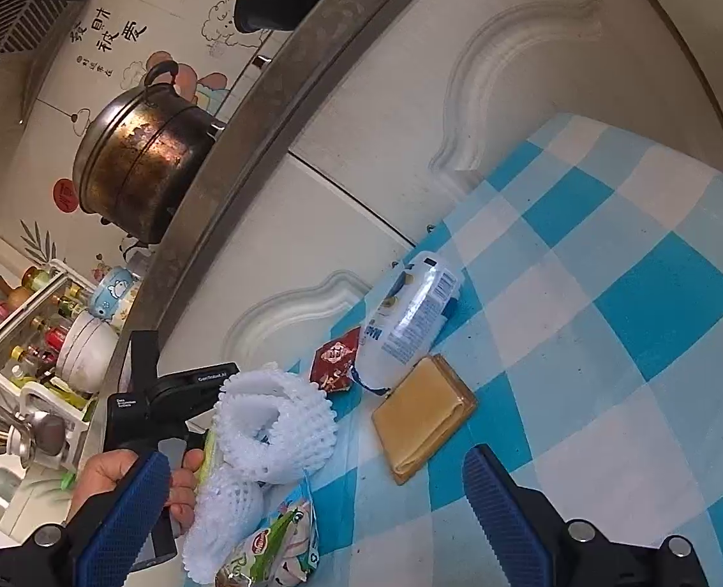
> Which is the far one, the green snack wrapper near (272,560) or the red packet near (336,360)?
the red packet
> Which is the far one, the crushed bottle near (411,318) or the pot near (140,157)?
the pot
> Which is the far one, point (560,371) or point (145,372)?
point (145,372)
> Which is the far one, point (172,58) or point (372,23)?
point (172,58)
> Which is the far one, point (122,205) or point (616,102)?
point (122,205)
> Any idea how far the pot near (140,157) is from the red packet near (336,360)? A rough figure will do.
439 millimetres
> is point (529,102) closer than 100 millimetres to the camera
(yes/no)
no
